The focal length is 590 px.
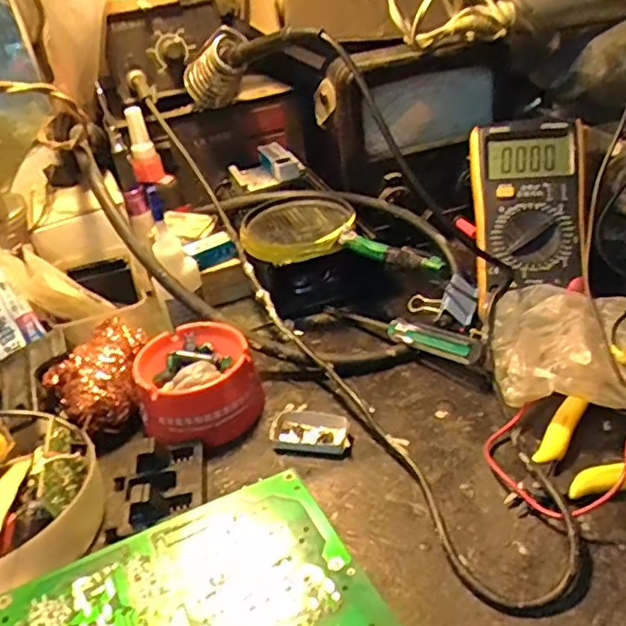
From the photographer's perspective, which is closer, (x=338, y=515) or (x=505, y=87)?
(x=338, y=515)

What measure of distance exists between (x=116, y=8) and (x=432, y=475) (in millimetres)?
489

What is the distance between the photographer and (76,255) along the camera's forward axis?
524 millimetres

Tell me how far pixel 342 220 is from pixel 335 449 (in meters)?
0.213

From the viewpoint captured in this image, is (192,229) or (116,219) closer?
(116,219)

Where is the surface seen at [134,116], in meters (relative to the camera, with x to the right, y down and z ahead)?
(-0.161, -0.177, 0.535)

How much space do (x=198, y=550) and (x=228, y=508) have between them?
0.086 ft

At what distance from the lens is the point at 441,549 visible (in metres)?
0.316

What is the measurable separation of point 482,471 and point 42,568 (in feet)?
0.821

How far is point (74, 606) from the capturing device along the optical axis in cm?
26.9

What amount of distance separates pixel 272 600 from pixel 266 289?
0.880 feet

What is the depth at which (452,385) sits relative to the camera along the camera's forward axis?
0.424 metres

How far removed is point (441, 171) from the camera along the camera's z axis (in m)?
0.562

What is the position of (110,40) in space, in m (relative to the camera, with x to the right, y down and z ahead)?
(-0.192, -0.258, 0.562)

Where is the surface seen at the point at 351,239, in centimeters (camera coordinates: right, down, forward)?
(3.0, -5.7, 46.2)

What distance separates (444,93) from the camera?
549 millimetres

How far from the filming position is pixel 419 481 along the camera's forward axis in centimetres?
35.2

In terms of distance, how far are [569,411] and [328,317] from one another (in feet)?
0.704

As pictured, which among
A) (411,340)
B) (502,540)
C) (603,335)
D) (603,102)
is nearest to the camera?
(502,540)

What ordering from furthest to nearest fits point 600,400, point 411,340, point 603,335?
point 411,340
point 603,335
point 600,400

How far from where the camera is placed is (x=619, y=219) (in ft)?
1.651

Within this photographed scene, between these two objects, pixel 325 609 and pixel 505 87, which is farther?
pixel 505 87

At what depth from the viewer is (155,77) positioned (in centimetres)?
59.3
